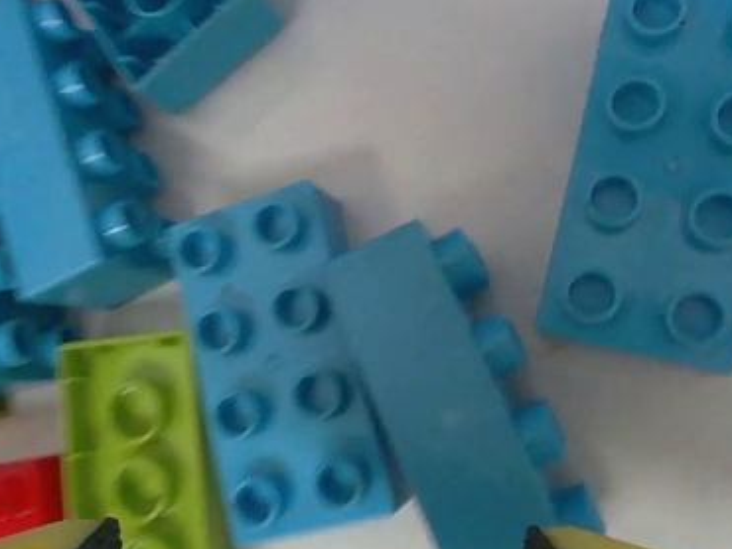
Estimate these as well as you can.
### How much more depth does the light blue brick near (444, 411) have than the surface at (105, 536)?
38 millimeters.

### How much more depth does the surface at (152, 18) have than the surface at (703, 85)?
24 millimeters.

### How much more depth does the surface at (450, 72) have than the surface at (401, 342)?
34 millimeters.

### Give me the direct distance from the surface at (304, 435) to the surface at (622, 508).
60 millimeters.

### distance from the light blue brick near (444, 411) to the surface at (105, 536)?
57 millimeters.

